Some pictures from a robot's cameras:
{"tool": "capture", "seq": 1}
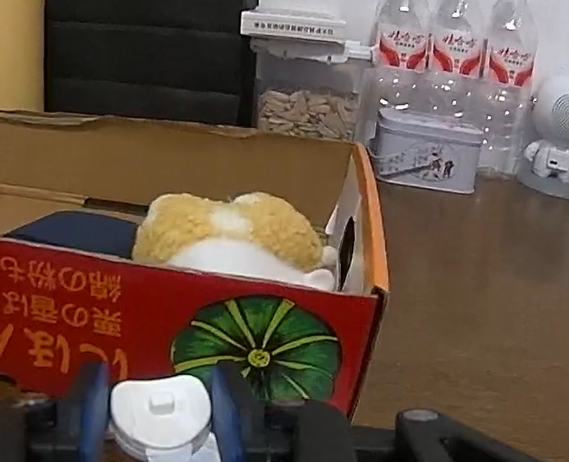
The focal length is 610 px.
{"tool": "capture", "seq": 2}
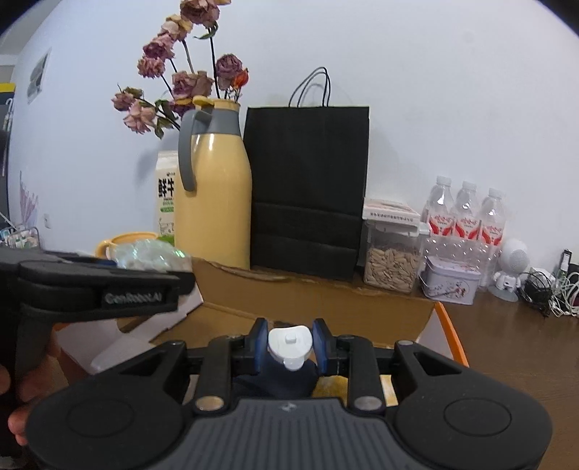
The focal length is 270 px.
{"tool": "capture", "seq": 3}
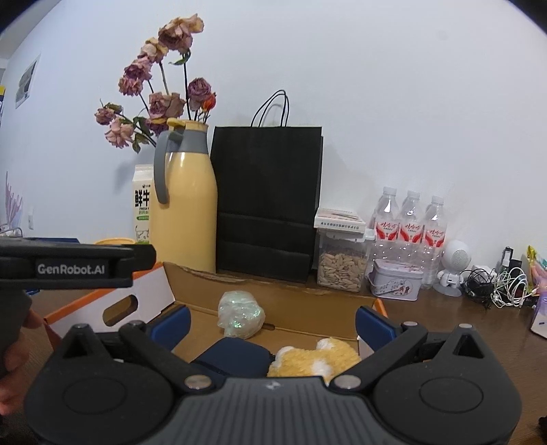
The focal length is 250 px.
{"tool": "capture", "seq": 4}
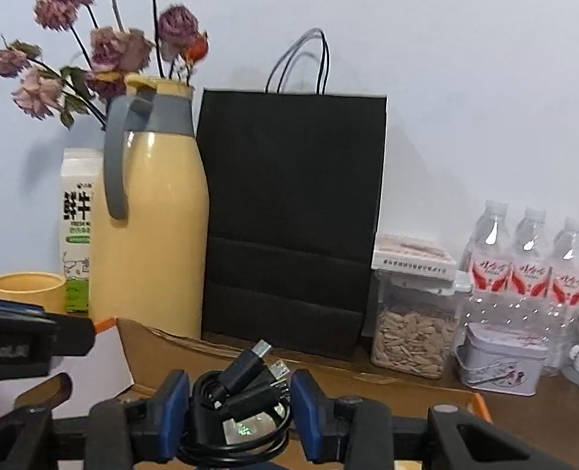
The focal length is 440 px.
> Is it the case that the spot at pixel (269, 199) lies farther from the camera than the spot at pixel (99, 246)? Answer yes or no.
Yes
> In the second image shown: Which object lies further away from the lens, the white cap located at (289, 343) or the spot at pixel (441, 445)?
The white cap located at (289, 343) is further.
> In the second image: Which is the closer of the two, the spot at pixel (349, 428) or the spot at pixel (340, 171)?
Closer: the spot at pixel (349, 428)
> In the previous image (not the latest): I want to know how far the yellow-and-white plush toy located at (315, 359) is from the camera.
Somewhere near 20.6 cm.
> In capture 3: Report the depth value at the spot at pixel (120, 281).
Looks like 10.8 cm.
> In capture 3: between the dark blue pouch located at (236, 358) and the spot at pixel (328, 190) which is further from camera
The spot at pixel (328, 190), I'd say.
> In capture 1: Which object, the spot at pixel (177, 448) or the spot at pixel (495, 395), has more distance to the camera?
Probably the spot at pixel (495, 395).
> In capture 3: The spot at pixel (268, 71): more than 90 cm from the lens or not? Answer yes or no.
No
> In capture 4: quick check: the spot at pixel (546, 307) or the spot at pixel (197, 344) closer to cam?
The spot at pixel (197, 344) is the nearer one.
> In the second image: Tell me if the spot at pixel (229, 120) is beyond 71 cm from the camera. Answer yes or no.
No
